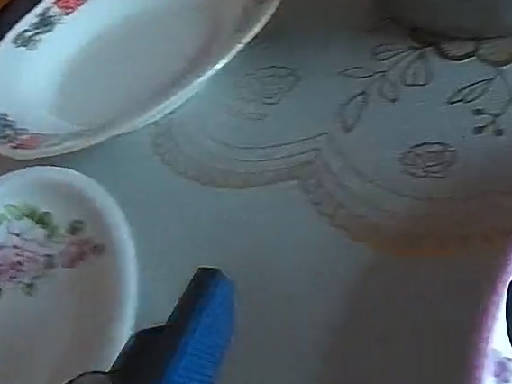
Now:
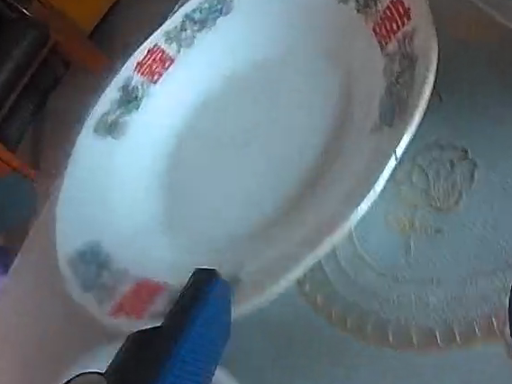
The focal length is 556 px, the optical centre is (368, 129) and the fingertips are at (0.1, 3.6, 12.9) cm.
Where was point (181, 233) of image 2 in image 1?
[68, 113]
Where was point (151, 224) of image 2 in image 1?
[47, 107]
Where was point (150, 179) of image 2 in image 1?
[50, 80]
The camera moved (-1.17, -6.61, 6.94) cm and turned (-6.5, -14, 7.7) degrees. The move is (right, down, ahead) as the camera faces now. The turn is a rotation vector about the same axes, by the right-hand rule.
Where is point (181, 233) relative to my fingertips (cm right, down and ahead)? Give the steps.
Match in image 1: (68, 113)
Lens distortion: large, but it has little effect on this depth
Without the rotation = (68, 113) rotated by (6.5, 14, -7.7) degrees = (221, 82)
Disparity in y = 82 - 233 = -151 px
Pixels from centre = 82 - 129 = -47 px
Depth = (focal length * move down - pixels from centre * move ahead) / disparity = (556 * (-6.61) - (-47) * 6.94) / (-151) = (-3675.16 - (-326.18)) / (-151) = -3348.98 / (-151) = 22.2 cm
Right of the camera ~ -7.9 cm
Down from the camera ~ 4.4 cm
Offset = (right, down, depth) - fingertips = (-7.9, 4.4, 22.2) - (0.1, 3.6, 12.9) = (-8.0, 0.8, 9.3) cm
Would the fingertips close on that exact spot? no
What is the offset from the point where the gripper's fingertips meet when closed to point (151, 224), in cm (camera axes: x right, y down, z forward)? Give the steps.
Match in image 1: (47, 107)
Lens distortion: large, but it has little effect on this depth
Without the rotation = (47, 107) rotated by (6.5, 14, -7.7) degrees = (203, 79)
Disparity in y = 79 - 224 = -145 px
Pixels from centre = 79 - 129 = -50 px
Depth = (focal length * move down - pixels from centre * move ahead) / disparity = (556 * (-6.61) - (-50) * 6.94) / (-145) = (-3675.16 - (-347)) / (-145) = -3328.16 / (-145) = 23.0 cm
Right of the camera ~ -9.6 cm
Down from the camera ~ 4.2 cm
Offset = (right, down, depth) - fingertips = (-9.6, 4.2, 23.0) - (0.1, 3.6, 12.9) = (-9.7, 0.6, 10.1) cm
Would the fingertips close on that exact spot? no
